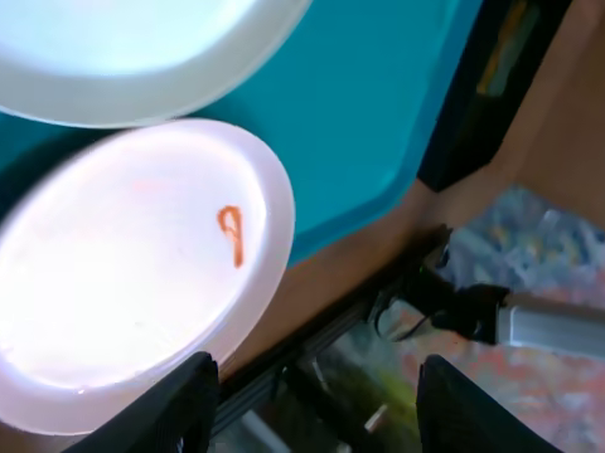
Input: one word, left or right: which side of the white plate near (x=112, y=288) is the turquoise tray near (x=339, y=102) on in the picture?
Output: right
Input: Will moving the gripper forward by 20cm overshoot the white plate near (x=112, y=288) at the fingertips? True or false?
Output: true
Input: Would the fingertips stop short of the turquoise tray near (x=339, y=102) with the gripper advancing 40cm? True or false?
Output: false
